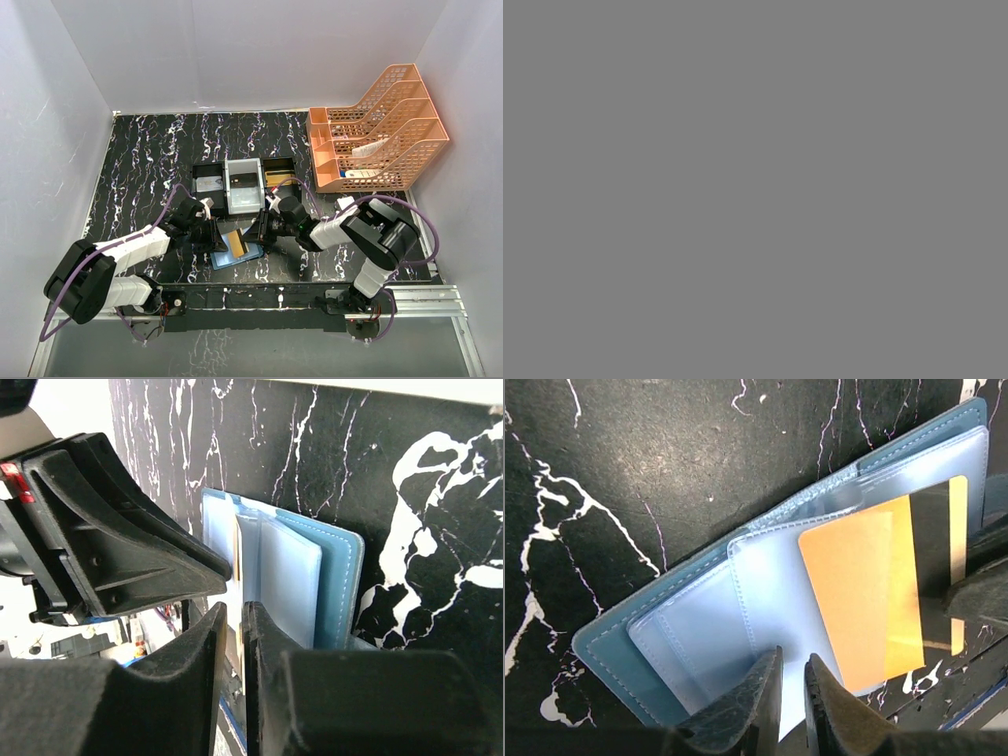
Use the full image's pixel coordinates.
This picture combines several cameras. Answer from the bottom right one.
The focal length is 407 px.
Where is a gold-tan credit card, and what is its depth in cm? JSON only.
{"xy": [871, 600], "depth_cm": 14.5}
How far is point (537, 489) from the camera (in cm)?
8.5
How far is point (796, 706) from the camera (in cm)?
16.8
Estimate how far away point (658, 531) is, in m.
0.106
